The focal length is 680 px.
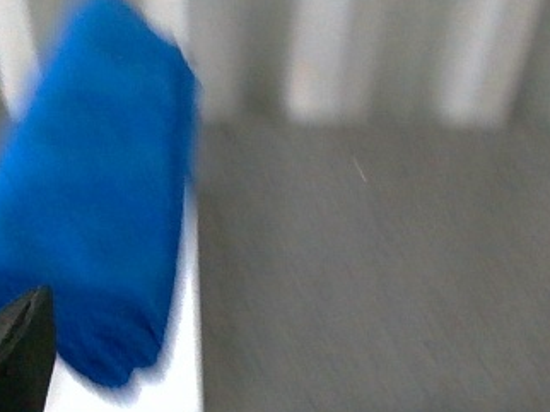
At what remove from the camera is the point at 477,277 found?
515mm

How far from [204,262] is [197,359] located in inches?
3.64

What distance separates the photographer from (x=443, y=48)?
709 mm

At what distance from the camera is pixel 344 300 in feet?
1.591

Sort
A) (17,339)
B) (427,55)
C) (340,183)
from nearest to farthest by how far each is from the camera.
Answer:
(17,339), (340,183), (427,55)

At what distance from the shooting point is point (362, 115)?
69.7 centimetres

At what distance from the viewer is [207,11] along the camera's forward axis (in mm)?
630

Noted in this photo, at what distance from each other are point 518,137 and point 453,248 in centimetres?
20.4

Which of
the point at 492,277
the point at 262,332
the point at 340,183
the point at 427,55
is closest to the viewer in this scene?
the point at 262,332

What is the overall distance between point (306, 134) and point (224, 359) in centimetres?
28.7

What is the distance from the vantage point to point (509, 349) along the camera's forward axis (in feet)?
1.508

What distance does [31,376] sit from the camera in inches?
3.66

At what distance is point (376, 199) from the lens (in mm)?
585

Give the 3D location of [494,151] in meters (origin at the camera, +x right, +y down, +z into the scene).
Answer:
(0.212, -0.053, 0.660)

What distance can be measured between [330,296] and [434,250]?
0.338 feet

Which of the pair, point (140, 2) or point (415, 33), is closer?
point (140, 2)

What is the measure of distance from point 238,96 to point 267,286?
0.280m

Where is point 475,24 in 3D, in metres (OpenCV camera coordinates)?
(0.199, -0.180, 0.671)

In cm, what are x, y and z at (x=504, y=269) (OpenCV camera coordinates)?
(17.5, 4.8, 52.5)

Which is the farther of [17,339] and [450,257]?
[450,257]

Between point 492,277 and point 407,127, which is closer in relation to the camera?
point 492,277

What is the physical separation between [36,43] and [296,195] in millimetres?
284

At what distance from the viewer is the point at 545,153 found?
0.664 metres
